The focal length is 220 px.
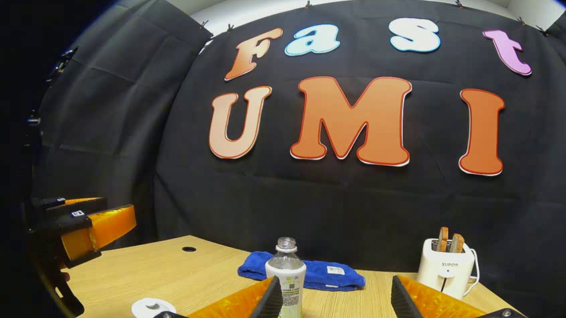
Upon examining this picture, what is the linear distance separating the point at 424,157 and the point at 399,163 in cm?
7.7

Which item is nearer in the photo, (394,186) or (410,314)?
(410,314)

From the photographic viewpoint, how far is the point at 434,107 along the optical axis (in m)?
0.517

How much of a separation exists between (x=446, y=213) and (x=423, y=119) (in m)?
0.319

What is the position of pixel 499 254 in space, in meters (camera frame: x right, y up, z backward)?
(0.608, -0.297, -0.322)

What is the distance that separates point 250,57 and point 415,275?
4.137 ft

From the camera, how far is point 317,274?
498 millimetres

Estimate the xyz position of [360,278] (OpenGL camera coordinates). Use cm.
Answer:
(19.6, -36.5, -47.2)

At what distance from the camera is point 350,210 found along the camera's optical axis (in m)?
0.587

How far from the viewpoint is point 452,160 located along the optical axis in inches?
18.26

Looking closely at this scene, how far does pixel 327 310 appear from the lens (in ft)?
1.153

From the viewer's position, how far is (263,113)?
2.674ft

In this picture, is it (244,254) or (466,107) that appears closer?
(466,107)

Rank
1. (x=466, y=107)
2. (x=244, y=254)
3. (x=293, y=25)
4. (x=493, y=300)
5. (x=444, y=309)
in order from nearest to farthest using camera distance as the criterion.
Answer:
(x=444, y=309)
(x=493, y=300)
(x=466, y=107)
(x=244, y=254)
(x=293, y=25)

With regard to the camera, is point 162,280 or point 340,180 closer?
point 162,280

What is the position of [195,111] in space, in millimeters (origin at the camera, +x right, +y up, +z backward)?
(-471, 290, -1066)

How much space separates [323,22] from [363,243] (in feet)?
3.569

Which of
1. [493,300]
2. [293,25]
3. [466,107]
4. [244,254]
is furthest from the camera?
[293,25]

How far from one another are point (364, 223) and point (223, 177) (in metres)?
0.563

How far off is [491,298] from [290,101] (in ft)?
3.122

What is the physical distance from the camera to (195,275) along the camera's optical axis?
48.8 centimetres

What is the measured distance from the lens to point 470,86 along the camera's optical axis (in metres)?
0.464

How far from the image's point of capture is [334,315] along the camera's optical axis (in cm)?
32.7
